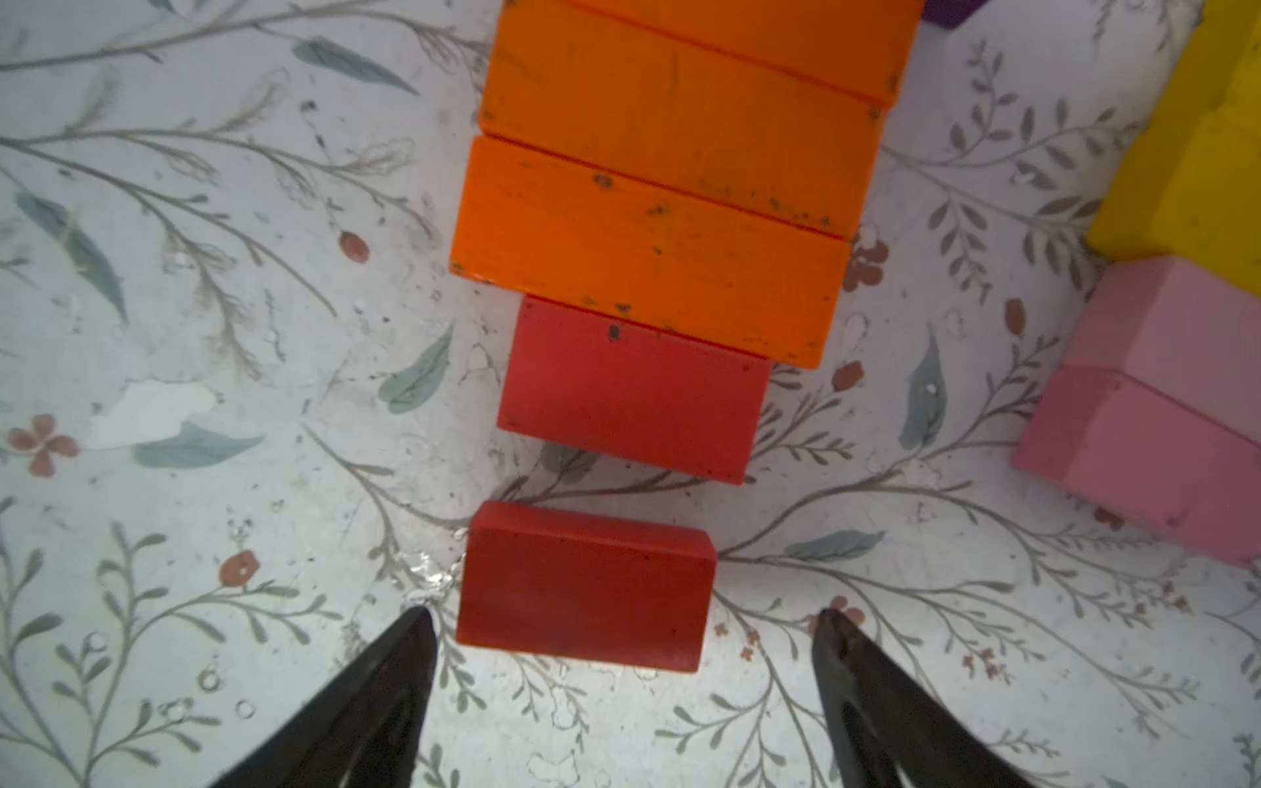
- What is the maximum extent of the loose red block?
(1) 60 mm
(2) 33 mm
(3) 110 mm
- 1
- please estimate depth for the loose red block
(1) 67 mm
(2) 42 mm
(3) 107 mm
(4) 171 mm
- 3
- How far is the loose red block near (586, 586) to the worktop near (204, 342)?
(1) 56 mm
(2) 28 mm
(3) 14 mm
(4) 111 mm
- 4
